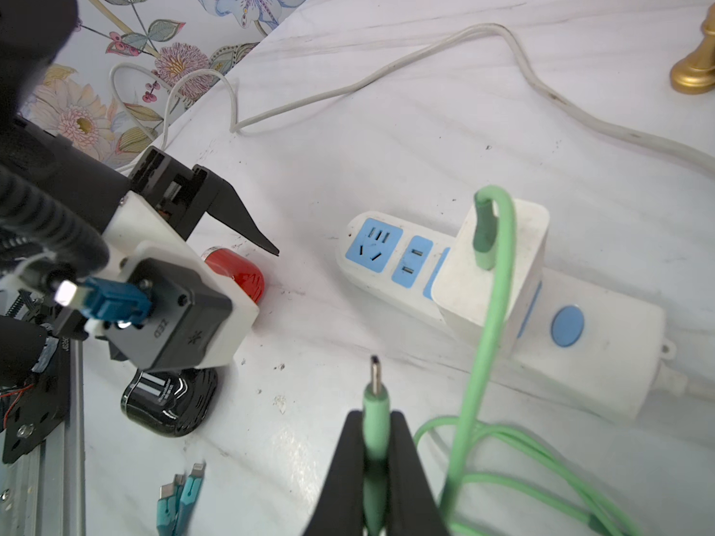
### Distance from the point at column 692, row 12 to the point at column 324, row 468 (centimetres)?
40.4 centimeters

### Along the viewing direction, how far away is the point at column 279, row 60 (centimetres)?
48.8 centimeters

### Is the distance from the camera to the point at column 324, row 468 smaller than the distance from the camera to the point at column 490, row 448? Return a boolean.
False

